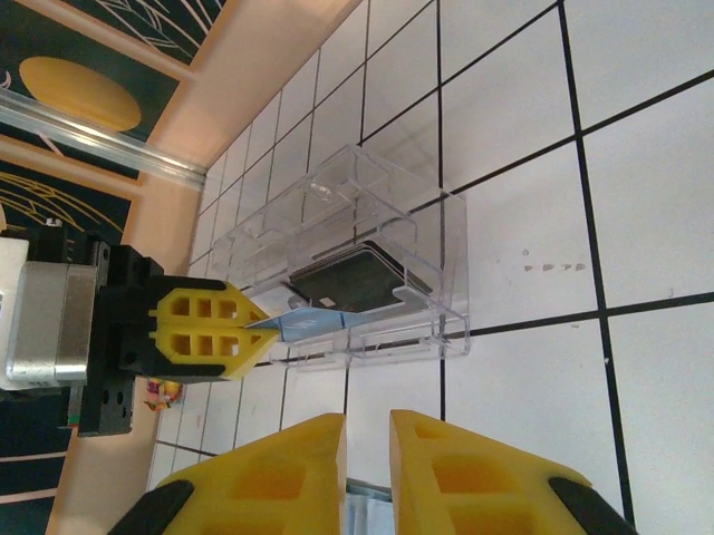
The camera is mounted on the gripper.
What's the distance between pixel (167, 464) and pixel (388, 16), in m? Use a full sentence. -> Pixel (167, 464) and pixel (388, 16) sit about 0.646 metres from each other.
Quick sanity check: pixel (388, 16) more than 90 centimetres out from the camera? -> No
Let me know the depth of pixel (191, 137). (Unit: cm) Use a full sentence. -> The camera is separated from pixel (191, 137) by 81.8 centimetres.
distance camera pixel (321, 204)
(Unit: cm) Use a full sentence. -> The estimated depth of pixel (321, 204) from the camera is 44.8 centimetres.
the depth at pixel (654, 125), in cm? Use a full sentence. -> The depth of pixel (654, 125) is 20.8 centimetres.
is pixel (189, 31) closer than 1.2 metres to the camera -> Yes
